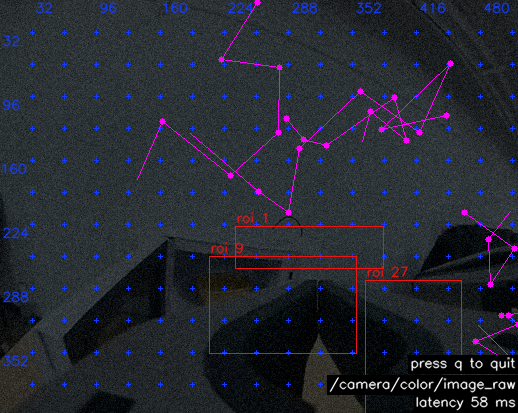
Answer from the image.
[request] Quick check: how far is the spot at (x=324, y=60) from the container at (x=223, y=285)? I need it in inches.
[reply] 52.2
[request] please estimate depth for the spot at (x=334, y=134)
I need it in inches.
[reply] 41.9
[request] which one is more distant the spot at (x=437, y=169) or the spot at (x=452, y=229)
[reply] spot at (x=437, y=169)
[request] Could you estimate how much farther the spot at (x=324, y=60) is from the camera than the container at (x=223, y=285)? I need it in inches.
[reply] 14.9
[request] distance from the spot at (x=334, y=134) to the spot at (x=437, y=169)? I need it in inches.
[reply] 45.5
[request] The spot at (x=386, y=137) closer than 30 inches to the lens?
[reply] no
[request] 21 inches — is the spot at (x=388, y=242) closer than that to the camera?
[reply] no
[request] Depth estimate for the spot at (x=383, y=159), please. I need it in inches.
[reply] 45.3
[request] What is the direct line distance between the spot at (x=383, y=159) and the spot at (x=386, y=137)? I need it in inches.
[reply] 6.7
